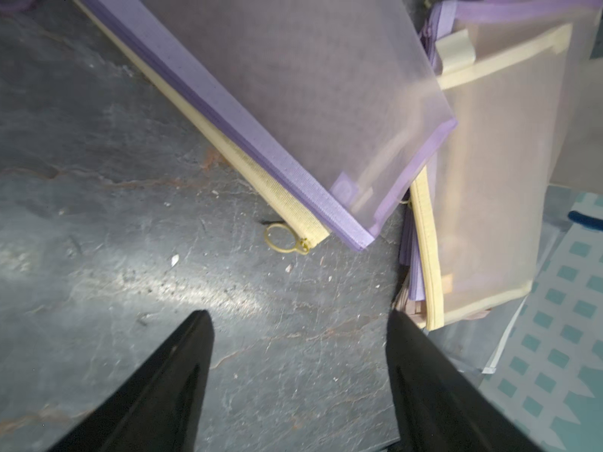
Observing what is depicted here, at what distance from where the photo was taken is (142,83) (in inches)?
4.39

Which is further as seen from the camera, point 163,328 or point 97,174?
point 163,328

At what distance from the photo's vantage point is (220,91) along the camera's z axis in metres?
0.111

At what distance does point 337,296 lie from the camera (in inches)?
9.22

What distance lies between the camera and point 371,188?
0.177 metres

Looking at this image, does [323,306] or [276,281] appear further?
[323,306]

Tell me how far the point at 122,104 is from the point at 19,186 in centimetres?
5.1

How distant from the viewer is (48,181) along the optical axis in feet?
0.341

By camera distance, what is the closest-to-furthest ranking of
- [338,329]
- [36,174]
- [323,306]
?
[36,174] → [323,306] → [338,329]

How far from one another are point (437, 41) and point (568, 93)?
136mm

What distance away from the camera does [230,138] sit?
12.2cm

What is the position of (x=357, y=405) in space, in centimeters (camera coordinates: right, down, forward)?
(6.8, 20.7, 31.9)

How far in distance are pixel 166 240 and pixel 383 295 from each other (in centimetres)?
22.1

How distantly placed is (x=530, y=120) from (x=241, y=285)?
255 mm

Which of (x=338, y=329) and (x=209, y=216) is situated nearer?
(x=209, y=216)

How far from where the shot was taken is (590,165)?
0.953ft

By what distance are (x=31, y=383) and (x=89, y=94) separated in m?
0.134

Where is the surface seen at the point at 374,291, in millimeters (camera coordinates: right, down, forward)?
(75, 62, 263)

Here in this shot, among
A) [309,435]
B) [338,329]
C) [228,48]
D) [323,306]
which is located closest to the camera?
[228,48]

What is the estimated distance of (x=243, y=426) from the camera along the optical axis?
218 millimetres

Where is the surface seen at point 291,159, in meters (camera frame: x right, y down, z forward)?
(-0.006, -0.034, 0.137)

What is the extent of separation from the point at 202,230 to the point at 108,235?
4.5 cm

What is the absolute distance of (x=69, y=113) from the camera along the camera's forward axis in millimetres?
101
